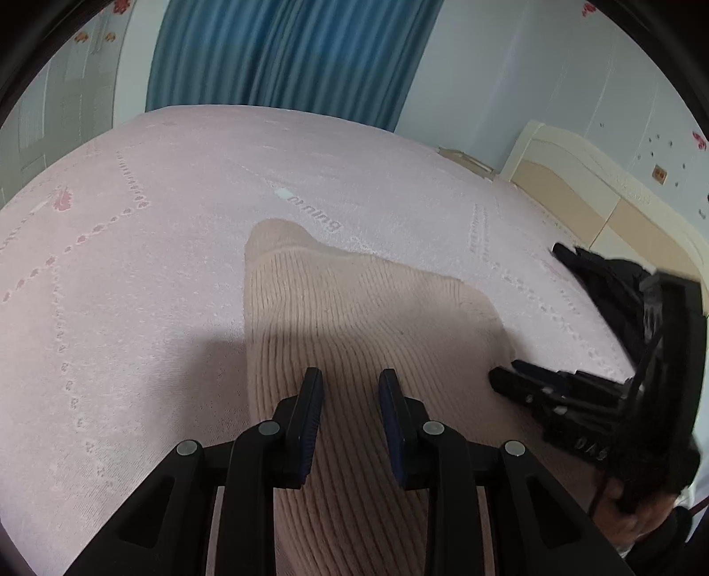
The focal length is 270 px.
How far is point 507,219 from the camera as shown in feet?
2.261

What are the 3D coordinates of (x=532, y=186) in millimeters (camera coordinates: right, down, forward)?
(1155, -769, 1334)

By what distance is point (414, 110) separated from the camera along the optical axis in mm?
1650

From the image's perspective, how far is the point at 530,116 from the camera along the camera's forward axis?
1.335m

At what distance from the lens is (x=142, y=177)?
0.295 meters

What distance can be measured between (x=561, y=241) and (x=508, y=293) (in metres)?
0.847

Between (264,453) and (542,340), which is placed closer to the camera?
(264,453)

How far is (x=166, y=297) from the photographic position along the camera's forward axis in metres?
0.178

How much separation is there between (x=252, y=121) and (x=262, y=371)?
2.944 feet

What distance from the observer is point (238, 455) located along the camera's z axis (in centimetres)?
6.6

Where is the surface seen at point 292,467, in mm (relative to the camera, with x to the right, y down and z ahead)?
(-17, 47, 69)

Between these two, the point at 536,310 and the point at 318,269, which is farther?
the point at 536,310

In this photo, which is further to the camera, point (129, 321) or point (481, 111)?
point (481, 111)

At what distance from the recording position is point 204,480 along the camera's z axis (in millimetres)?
61

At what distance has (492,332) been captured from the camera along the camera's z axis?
0.215 metres

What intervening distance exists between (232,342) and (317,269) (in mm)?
84

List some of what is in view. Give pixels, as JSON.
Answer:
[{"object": "crumpled black cloth", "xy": [611, 283]}, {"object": "pleated blue curtain", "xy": [288, 53]}, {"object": "cream headboard", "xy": [597, 199]}]

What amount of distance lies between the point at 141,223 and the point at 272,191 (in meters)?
0.185
